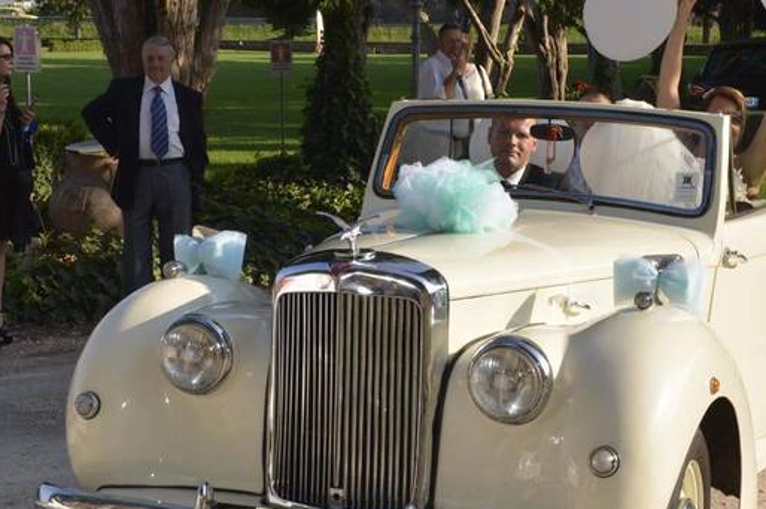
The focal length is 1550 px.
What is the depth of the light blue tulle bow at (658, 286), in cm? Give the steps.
Edge pixels: (613, 277), (703, 285)
True size ≈ 29.7 cm
Size in pixels = √((703 − 613)² + (285 − 277)²) = 90 px
Depth = focal length × true size / size in pixels = 1550 × 29.7 / 90 = 511.5 cm
